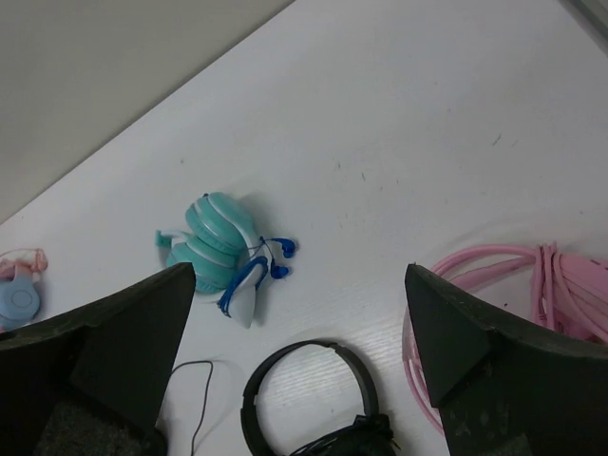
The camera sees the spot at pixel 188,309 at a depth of 14 centimetres.
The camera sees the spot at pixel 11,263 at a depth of 69 centimetres.
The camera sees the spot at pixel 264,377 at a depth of 44 centimetres.
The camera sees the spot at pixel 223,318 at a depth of 49 centimetres.
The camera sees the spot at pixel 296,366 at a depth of 43 centimetres.
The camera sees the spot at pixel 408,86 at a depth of 45 centimetres.
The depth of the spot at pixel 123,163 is 67 centimetres.
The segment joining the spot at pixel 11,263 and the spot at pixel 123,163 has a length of 29 centimetres.
